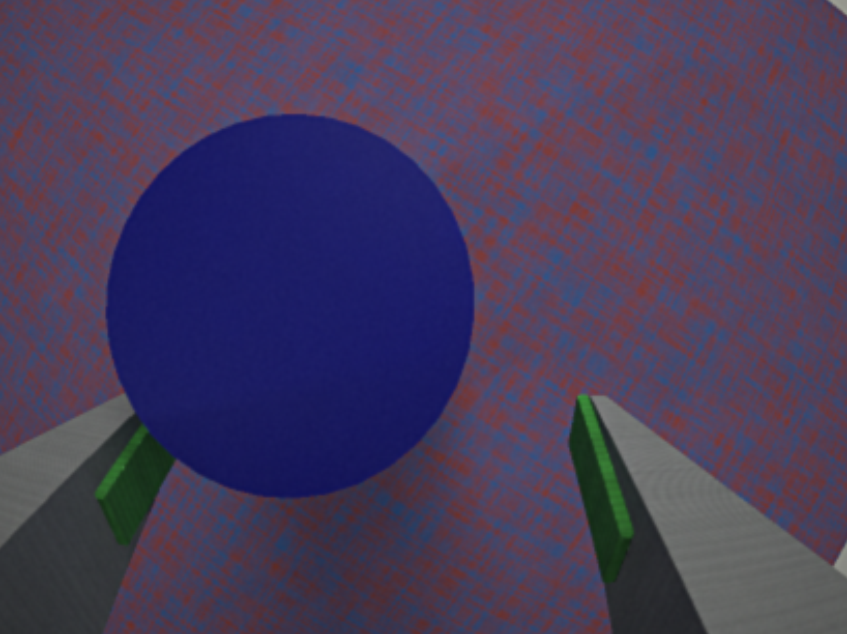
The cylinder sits 3 cm from the gripper's fingertips.
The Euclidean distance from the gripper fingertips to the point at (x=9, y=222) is 13 cm.
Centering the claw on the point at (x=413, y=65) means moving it 0 cm right and 5 cm up.
